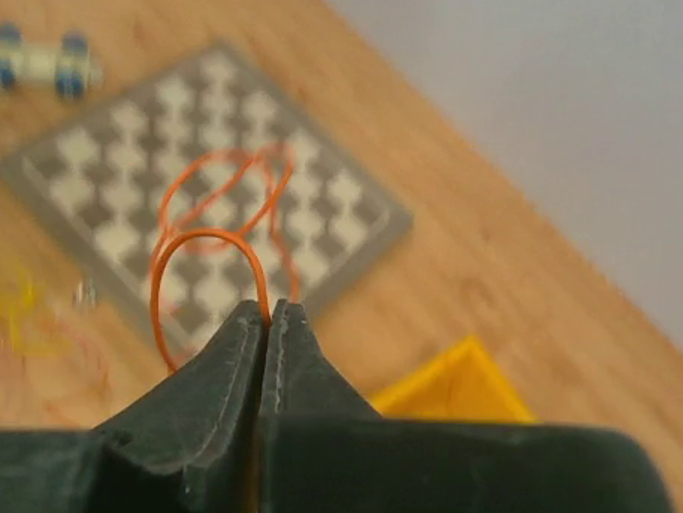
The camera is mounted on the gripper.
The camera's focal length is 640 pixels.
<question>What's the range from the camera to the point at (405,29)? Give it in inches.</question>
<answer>30 inches</answer>
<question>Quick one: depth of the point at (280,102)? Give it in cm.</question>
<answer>67 centimetres</answer>
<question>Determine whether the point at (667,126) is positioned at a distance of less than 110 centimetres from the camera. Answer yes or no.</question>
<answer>Yes</answer>
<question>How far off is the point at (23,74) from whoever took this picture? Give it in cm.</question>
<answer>59 centimetres</answer>
